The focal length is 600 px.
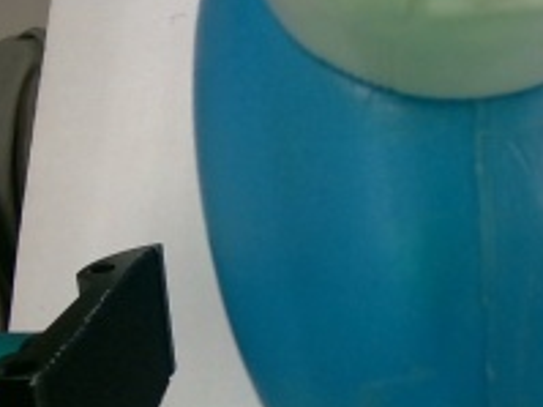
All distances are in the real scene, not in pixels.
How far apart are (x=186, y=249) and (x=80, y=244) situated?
0.044 m

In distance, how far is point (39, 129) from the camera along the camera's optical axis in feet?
0.878

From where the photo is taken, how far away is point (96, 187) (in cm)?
25.1

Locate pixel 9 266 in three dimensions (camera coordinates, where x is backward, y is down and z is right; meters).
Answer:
(-0.293, 0.030, -0.122)

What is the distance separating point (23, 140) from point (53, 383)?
276 mm

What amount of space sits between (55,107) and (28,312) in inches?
3.53

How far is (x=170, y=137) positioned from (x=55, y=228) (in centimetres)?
5.8

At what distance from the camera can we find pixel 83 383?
0.074m

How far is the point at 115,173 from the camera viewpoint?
0.252 m

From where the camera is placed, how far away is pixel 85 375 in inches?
2.94

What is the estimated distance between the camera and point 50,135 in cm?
26.5

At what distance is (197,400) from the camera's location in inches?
8.28

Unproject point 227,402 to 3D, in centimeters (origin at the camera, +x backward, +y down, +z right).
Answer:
(-20.8, 7.0, -1.5)

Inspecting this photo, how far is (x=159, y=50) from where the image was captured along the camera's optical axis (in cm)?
27.1

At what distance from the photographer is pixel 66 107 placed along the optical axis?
269 mm

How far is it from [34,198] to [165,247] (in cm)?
6.2

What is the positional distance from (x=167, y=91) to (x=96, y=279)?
0.184m

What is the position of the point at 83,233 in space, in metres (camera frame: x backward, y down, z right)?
(-0.245, 0.012, -0.074)
